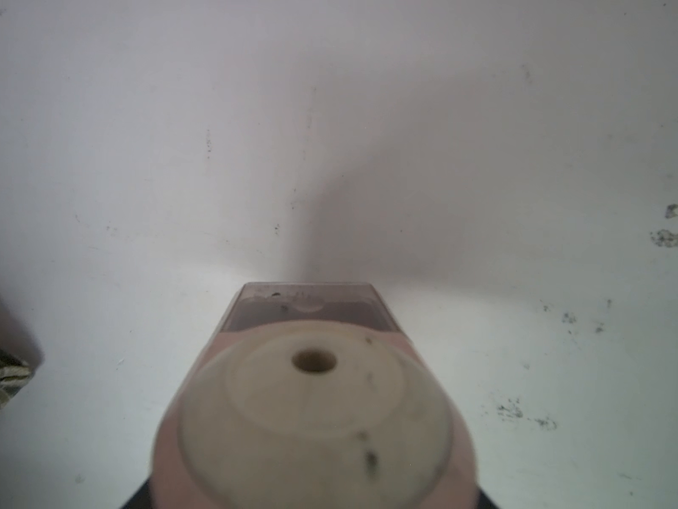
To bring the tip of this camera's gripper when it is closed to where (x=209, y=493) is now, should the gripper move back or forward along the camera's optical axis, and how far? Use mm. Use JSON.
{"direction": "back", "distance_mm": 51}

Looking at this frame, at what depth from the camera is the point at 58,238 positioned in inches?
5.46

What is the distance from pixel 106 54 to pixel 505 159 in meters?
0.22

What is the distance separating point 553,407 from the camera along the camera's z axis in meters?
0.16

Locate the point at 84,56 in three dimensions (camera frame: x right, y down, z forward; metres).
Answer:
(-0.137, -0.099, 0.138)

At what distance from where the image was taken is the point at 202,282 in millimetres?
146

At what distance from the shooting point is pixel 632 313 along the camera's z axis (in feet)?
0.54

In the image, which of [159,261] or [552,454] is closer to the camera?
[159,261]

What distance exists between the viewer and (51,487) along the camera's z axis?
14.2cm

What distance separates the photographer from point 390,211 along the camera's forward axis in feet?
0.51

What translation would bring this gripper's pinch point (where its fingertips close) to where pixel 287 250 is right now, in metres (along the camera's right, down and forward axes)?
(-0.019, -0.052, 0.055)

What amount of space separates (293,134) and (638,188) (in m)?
0.18

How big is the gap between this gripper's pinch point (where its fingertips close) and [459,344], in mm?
96

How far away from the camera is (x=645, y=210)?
0.542 feet

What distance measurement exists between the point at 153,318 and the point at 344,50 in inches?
6.61

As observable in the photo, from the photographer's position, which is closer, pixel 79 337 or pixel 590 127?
pixel 79 337

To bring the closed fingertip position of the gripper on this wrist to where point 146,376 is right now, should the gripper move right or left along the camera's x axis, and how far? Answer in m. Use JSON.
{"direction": "left", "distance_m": 0.095}

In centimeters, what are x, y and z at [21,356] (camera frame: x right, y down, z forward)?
(-17.5, 5.2, 13.9)

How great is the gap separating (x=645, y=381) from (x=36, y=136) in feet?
1.13

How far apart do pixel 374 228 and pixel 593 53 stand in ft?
0.46

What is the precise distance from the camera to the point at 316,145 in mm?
150

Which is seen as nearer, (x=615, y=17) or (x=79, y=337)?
(x=79, y=337)

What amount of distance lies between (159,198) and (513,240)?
188 mm

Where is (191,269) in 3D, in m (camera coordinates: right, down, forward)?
(-0.080, 0.007, 0.145)

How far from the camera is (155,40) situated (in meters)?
0.14
